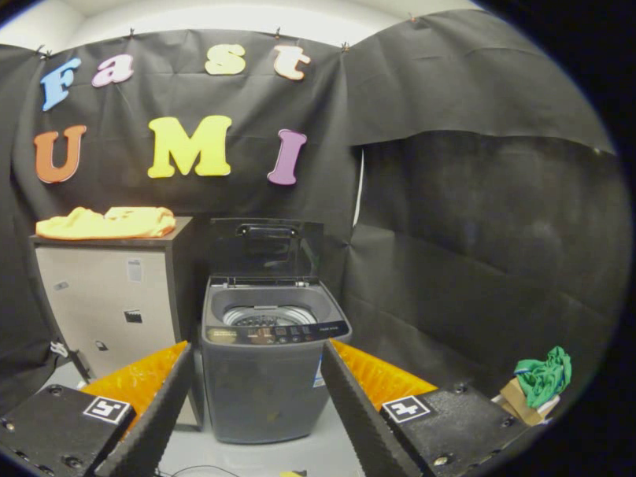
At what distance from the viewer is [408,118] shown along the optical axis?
2.469ft

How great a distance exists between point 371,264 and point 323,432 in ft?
2.780

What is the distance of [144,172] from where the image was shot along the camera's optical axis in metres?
0.868

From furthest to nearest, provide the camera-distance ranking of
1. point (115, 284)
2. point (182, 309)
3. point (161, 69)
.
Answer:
point (161, 69)
point (182, 309)
point (115, 284)

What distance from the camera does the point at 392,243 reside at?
1.022 m

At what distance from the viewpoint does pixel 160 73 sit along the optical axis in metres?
0.749

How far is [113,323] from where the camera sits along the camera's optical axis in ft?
1.367

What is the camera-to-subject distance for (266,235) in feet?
2.470

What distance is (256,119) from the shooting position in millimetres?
1002

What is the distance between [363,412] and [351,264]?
1.141m

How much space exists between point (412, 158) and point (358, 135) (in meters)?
0.277

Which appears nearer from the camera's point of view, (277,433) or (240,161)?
(277,433)

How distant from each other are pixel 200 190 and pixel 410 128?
0.889 m

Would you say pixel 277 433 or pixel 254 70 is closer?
pixel 277 433

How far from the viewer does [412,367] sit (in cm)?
84.8

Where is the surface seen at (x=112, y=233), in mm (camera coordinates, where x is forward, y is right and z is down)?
(384, -405, -16)

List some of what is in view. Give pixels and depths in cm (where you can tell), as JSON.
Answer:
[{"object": "green cloth", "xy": [545, 375]}, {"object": "cabinet", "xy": [109, 307], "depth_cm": 40.6}, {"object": "small cardboard box", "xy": [520, 401]}, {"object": "dark grey top-loading washing machine", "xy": [266, 378], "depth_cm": 49.9}, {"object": "yellow-orange garment", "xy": [106, 222], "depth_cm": 42.1}, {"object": "drum", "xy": [268, 316], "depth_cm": 73.1}]

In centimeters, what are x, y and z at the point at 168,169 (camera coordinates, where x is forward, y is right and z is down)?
(90.6, -62.0, -35.0)
